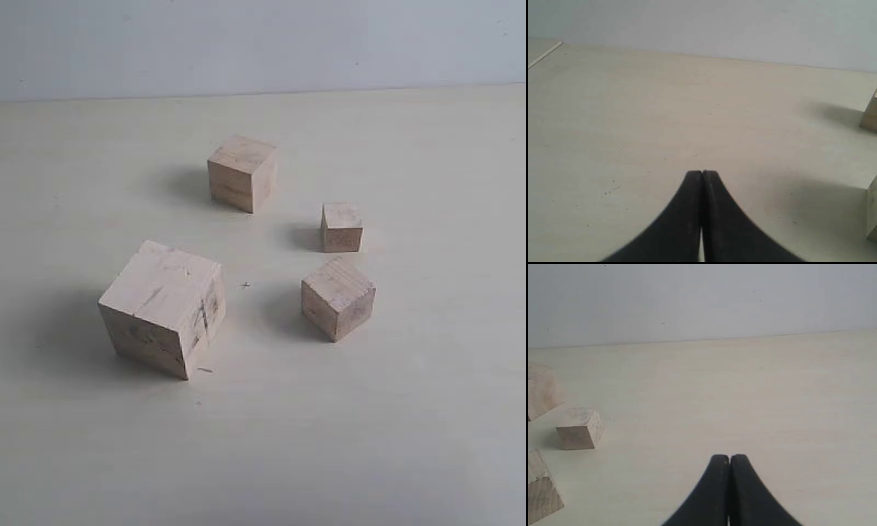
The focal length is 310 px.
Query: What forward advance puts the fingertips level with the smallest cube @ 579,427? Give it in centimeters.
Result: roughly 25 centimetres
Query: distance left right from fingers to the smallest cube @ 579,427? Give it in centimeters.
Result: left: 18 centimetres
